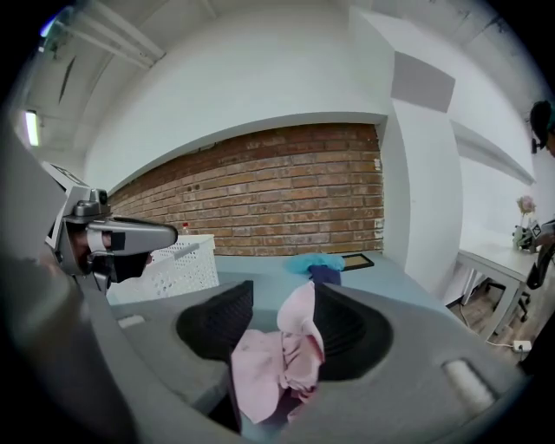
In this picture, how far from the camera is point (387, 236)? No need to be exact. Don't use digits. twenty-three inches
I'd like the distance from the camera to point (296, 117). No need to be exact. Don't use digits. twenty inches
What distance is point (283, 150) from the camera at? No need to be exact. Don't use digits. twenty-five inches
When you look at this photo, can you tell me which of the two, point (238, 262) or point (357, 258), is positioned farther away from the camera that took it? point (238, 262)
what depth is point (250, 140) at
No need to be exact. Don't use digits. twenty-five inches
